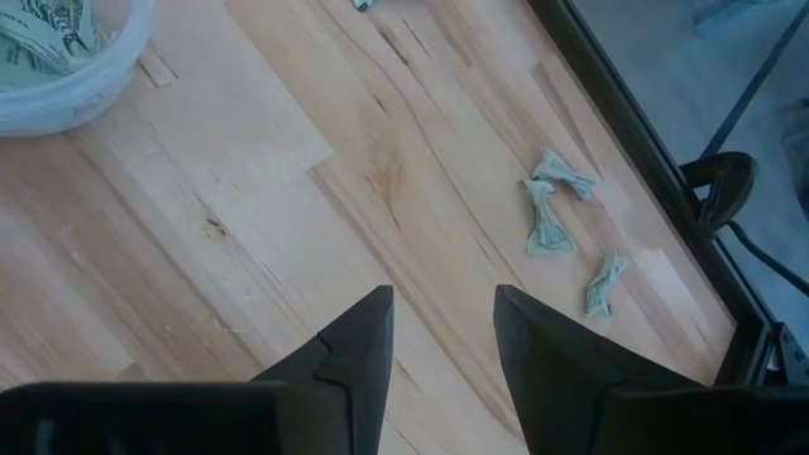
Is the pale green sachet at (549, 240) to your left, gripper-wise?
No.
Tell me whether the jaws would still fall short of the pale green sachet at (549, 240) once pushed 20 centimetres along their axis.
No.
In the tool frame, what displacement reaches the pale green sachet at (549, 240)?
Right 8.6 centimetres, down 4.8 centimetres and forward 16.1 centimetres.
